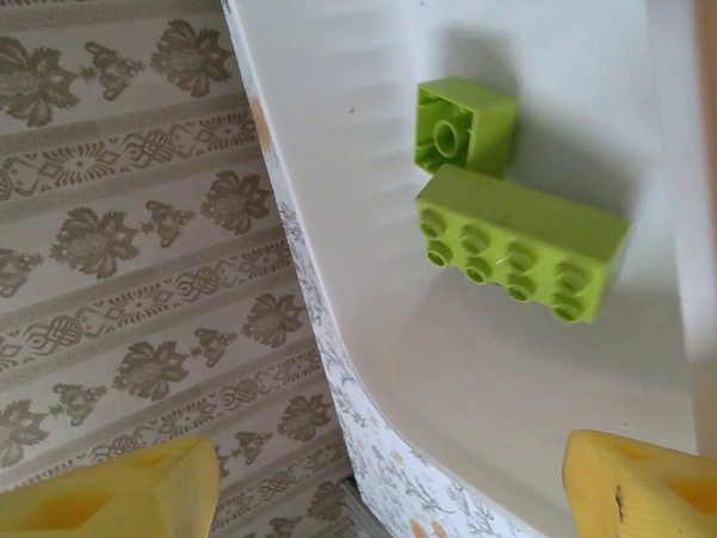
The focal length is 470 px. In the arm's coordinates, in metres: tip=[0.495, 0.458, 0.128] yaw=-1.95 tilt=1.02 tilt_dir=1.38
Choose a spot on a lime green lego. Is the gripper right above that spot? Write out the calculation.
Lime green lego: pixel (550, 247)
Where the gripper would land: (677, 289)
Error right in the picture ≈ -0.025 m
Error up in the picture ≈ 0.012 m
Picture right, in the arm's axes = (cos(yaw), sin(yaw)) = (cos(-1.95), sin(-1.95)) = (-0.370, -0.929)
Picture up, in the arm's axes = (-sin(yaw), cos(yaw)) = (0.929, -0.370)
Move = error right · picture right + error up · picture up = -0.025 · (-0.370, -0.929) + 0.012 · (0.929, -0.370) = (0.020, 0.019) m
Target = tip + move = (0.495, 0.458) + (0.020, 0.019) = (0.515, 0.477) m
Distance to move = √(0.020² + 0.019²) = 0.028 m
Lined up (within 0.02 m)? 0.028 ≥ 0.02, so no
